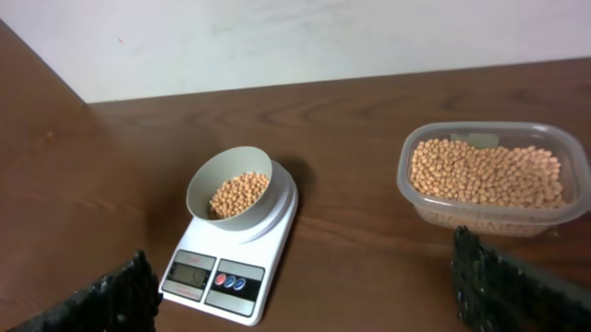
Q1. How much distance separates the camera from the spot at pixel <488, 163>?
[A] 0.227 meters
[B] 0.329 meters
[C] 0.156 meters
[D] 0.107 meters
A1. B

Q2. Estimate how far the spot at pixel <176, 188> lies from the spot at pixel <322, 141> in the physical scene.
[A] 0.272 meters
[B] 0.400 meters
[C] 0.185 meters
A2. A

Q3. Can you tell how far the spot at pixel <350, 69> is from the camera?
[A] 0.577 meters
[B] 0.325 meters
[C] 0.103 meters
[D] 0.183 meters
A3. A

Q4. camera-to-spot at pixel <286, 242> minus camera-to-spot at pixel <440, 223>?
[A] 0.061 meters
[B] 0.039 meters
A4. A

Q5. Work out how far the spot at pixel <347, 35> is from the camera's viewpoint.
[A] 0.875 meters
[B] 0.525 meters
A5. B

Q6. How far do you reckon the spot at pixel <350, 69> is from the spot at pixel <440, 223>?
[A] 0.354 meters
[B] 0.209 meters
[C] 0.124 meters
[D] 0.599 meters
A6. A

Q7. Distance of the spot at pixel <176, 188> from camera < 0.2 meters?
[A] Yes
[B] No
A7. B

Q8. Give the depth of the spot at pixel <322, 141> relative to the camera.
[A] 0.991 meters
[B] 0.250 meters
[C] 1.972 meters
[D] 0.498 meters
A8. D

